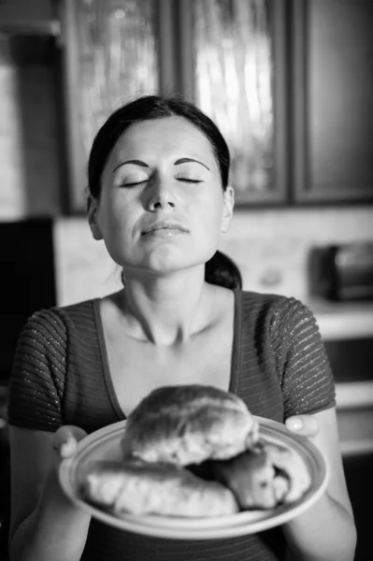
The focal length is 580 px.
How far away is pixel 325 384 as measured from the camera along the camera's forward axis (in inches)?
38.8

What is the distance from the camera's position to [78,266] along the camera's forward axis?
9.16 feet

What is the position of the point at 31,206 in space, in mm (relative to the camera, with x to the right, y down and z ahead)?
(-770, -369, 2898)

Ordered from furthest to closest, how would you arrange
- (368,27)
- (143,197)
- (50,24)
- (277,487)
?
(368,27)
(50,24)
(143,197)
(277,487)

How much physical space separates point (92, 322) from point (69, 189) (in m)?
1.66

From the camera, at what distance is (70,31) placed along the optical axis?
241cm

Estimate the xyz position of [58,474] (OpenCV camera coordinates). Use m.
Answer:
(-0.13, 0.20, 0.61)

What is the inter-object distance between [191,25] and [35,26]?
655 mm

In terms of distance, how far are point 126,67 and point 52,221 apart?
2.48 feet

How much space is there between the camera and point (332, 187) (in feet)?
8.84

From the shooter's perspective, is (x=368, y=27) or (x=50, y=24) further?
(x=368, y=27)

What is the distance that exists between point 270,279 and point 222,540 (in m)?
2.14

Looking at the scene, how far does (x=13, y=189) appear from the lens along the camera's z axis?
2.88 meters

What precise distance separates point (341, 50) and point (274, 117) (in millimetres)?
434

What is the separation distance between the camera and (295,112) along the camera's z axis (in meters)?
2.59

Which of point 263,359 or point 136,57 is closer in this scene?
point 263,359

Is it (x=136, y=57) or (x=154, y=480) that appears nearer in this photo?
(x=154, y=480)

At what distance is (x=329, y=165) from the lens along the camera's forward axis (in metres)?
2.68

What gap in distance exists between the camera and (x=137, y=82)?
2496 mm

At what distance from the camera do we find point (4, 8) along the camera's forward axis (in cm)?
217

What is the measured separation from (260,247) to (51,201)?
1.07 m

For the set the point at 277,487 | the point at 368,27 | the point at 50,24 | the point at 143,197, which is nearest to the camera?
the point at 277,487

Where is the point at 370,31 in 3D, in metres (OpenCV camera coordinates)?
(0.83, -1.12, 2.64)
